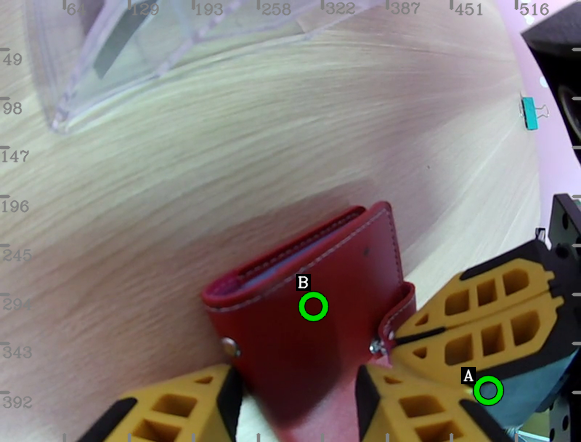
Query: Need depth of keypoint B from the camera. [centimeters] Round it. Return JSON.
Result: {"result_cm": 9}
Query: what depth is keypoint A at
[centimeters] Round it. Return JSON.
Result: {"result_cm": 6}
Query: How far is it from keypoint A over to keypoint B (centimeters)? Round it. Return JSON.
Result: {"result_cm": 6}
